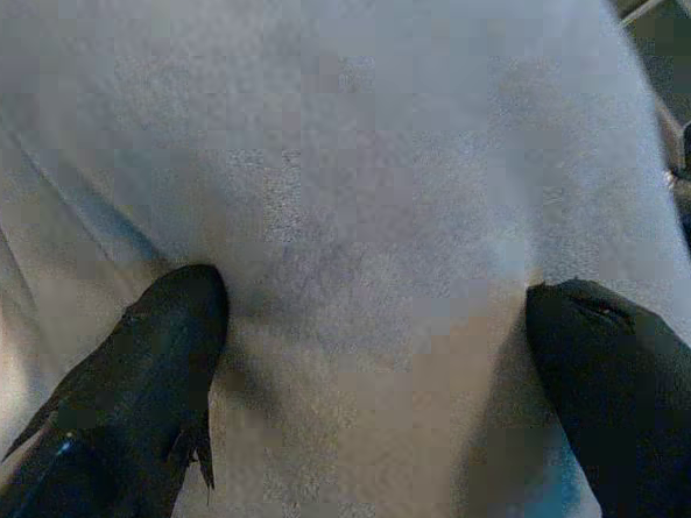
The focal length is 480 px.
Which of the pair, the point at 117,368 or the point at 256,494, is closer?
the point at 117,368

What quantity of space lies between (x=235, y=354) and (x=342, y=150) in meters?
0.043

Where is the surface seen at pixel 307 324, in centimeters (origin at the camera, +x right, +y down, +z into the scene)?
(-0.7, 1.2, 8.7)

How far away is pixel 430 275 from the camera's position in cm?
9.1

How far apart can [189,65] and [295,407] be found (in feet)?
0.198

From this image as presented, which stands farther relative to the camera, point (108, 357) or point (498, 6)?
point (498, 6)

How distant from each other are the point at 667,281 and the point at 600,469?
54 millimetres

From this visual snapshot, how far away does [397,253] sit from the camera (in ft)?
0.292

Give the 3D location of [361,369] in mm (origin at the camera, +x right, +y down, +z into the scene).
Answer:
(3, 20, 88)

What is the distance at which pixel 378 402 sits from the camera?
0.088 meters

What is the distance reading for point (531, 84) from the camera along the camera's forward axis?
99 mm

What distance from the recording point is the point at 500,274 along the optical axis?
9.6 cm

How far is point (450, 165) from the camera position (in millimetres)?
91

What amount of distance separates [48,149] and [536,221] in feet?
0.311

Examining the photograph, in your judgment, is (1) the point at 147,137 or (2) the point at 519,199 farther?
(2) the point at 519,199

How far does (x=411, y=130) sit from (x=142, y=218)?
5.1 centimetres

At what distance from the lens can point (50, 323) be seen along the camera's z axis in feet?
0.339

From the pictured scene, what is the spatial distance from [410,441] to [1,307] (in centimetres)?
10.6

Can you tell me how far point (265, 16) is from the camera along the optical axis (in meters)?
0.073

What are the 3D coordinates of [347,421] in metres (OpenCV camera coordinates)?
(0.000, 0.030, 0.087)

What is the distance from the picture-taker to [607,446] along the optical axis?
0.074 metres
